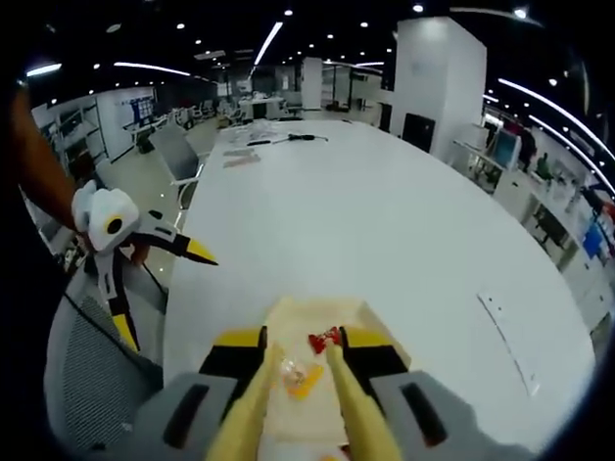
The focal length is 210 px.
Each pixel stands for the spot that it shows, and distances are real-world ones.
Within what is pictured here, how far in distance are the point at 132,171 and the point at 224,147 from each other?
4006 mm

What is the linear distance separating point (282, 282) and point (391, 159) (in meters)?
0.783

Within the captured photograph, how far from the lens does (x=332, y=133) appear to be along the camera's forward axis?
1157 mm

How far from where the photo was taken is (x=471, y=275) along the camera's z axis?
342 millimetres

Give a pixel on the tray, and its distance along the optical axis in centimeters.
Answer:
[288,312], 26.9 centimeters

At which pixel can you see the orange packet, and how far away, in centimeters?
(300,377), 19.8 centimeters

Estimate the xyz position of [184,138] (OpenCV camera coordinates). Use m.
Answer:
(-0.967, -0.740, 1.305)

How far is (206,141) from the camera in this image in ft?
12.765

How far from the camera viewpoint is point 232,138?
1.053 meters

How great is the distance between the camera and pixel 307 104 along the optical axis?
5409 millimetres

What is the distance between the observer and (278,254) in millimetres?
387

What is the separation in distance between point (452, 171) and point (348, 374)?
1.120 m

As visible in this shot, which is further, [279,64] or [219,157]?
[279,64]

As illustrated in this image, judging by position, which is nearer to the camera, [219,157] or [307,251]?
[307,251]

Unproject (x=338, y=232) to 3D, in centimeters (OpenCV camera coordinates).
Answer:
(6.6, 0.4, 44.2)

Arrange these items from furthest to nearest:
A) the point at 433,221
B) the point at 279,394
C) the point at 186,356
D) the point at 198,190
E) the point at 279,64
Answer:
the point at 279,64
the point at 198,190
the point at 433,221
the point at 186,356
the point at 279,394

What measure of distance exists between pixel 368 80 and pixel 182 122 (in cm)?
581.5

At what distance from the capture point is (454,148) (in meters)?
2.182

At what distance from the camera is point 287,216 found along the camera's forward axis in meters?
0.481
